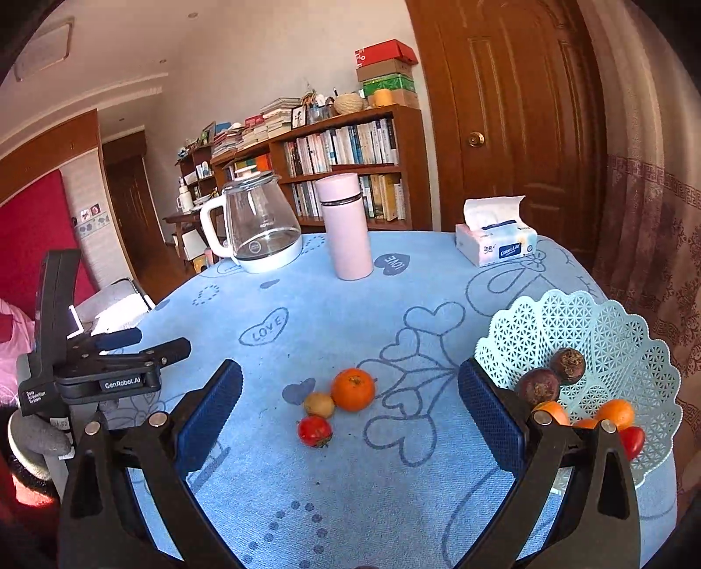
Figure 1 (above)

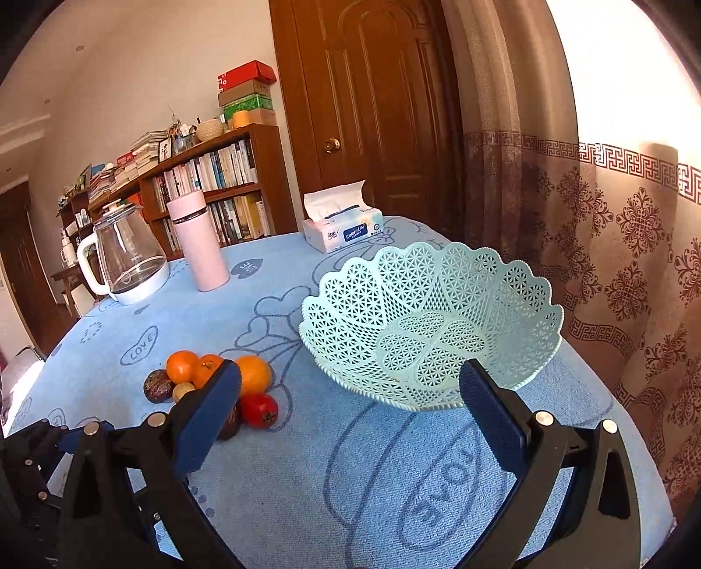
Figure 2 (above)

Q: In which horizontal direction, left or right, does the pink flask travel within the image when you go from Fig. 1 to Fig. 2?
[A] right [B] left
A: B
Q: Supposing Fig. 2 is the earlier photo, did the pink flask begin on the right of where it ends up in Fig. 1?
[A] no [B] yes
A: A
